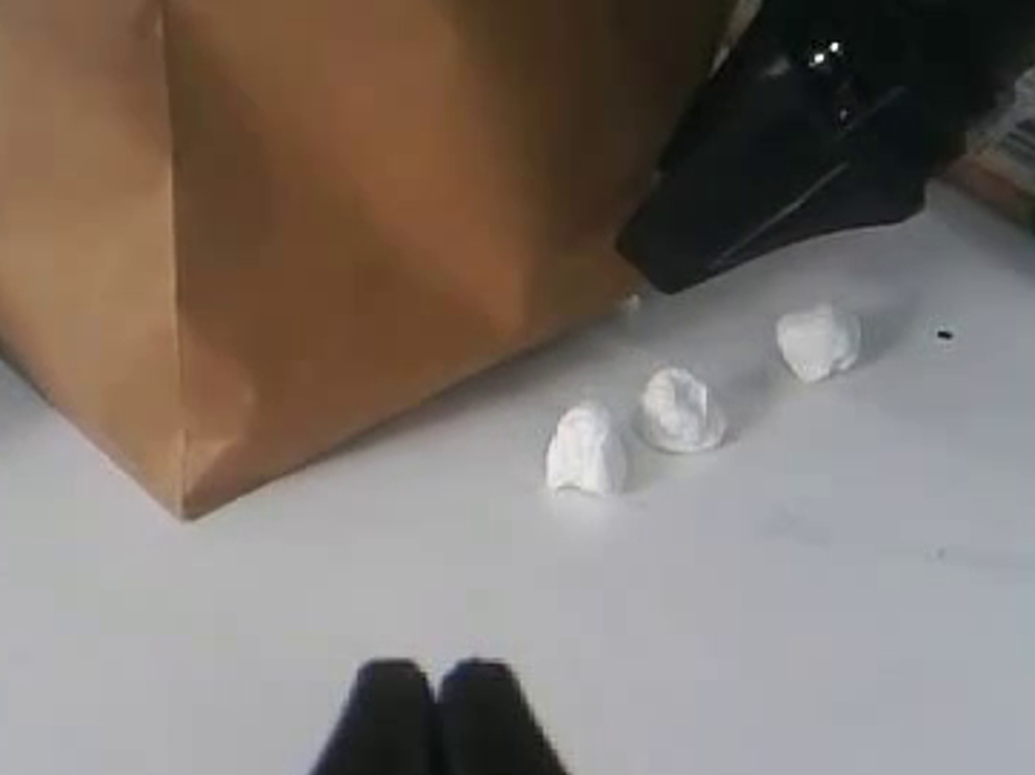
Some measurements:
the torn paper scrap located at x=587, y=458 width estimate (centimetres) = 2
